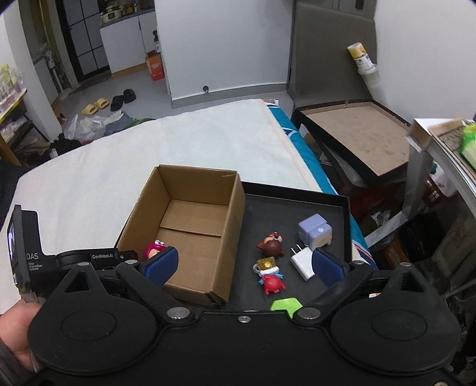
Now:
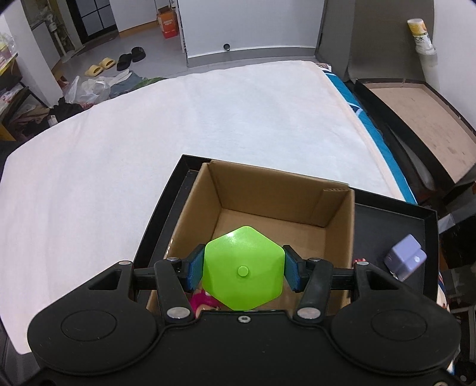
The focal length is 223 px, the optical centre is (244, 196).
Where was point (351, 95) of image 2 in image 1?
[289, 121]
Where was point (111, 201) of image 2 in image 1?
[107, 206]
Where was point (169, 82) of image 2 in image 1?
[150, 123]
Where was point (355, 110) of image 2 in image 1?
[288, 133]
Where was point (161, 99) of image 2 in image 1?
[144, 136]
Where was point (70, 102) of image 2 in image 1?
[69, 138]
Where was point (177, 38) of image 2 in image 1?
[163, 80]
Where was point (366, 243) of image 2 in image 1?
[284, 225]
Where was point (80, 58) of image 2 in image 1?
[76, 97]
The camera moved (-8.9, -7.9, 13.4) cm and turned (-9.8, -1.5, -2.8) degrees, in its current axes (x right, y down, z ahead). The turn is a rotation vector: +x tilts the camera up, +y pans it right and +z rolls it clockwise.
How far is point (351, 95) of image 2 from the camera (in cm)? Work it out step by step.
Same point in image 1: (289, 121)
Lens distortion: too large to triangulate
Depth by eye: about 43.4 cm
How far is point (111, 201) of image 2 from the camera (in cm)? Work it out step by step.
Same point in image 1: (107, 206)
Lens distortion: too large to triangulate
Depth by eye: about 32.4 cm
